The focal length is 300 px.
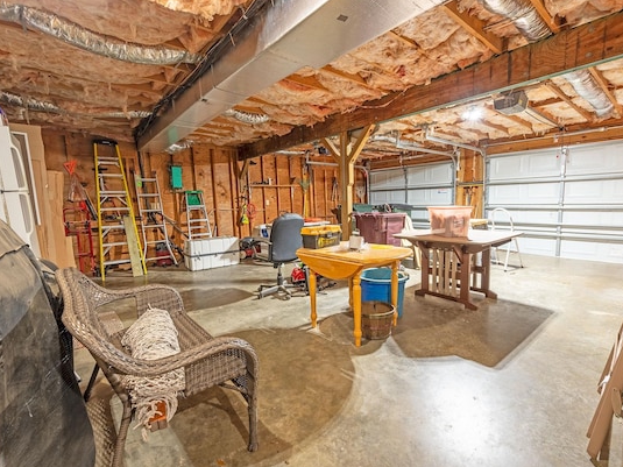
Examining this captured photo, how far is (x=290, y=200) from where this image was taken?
26.9ft

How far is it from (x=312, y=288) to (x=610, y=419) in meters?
2.01

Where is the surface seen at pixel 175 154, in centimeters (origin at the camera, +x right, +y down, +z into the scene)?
(-285, -166, 640)

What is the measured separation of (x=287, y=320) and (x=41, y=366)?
2.20m

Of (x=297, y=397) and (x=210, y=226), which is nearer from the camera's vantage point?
(x=297, y=397)

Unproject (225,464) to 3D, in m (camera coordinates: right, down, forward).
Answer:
(-0.40, 1.09, 1.41)

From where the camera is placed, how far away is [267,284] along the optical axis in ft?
13.9

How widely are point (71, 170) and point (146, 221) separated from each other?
1440mm

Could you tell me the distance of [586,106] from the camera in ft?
14.2

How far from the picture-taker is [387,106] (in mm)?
3514

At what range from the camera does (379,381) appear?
1.98 metres

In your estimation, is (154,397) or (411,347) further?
(411,347)

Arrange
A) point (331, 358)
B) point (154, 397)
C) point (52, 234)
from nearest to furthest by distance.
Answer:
1. point (154, 397)
2. point (331, 358)
3. point (52, 234)

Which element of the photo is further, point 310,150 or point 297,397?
point 310,150

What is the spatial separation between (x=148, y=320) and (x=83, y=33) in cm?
196

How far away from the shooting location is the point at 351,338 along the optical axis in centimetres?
259

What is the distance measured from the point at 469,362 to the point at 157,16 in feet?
10.5

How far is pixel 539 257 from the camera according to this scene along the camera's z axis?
230 inches

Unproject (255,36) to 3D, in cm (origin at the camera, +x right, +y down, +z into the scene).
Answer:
(-35, -127, 194)

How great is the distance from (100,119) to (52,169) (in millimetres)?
1724

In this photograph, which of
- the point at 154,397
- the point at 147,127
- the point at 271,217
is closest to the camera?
the point at 154,397

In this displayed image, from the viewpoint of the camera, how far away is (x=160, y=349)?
1.42 m

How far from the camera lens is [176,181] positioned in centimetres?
624
